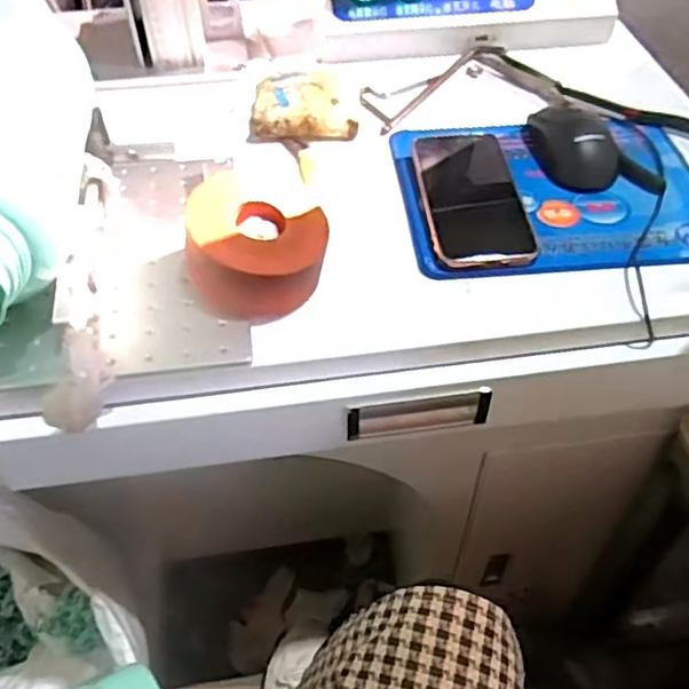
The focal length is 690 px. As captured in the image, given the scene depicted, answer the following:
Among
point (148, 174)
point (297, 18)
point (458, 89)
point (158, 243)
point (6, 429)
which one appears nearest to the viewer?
point (6, 429)

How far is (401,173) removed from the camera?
2.060 feet

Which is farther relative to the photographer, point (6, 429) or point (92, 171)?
point (92, 171)

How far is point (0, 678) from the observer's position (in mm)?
816

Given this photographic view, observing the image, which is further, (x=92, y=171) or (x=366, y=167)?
(x=366, y=167)

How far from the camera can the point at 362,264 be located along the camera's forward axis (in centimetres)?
53.6

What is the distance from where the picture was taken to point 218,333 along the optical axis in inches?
18.91

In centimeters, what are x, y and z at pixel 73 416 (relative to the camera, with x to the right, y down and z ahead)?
(-16.4, 4.4, 41.9)

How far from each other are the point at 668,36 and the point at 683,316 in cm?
81.7

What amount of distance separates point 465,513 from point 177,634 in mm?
549

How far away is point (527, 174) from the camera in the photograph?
610mm

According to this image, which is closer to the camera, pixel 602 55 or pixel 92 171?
pixel 92 171

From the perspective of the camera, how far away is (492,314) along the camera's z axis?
50.6 centimetres

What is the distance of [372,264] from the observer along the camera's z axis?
1.762 ft

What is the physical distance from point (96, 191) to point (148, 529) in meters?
0.586

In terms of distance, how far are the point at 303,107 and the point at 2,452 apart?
1.283 feet

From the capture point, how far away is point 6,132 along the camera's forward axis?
0.476 m

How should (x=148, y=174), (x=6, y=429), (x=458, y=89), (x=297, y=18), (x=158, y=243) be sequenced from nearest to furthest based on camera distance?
1. (x=6, y=429)
2. (x=158, y=243)
3. (x=148, y=174)
4. (x=458, y=89)
5. (x=297, y=18)

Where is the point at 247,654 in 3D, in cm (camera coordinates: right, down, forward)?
(-14.8, 47.2, 101.8)

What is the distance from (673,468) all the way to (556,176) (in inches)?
10.92

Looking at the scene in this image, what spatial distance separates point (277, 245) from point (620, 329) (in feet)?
0.828

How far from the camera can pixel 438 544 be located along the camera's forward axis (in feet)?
2.481

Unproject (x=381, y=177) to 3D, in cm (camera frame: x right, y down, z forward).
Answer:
(3.3, -14.3, 61.8)
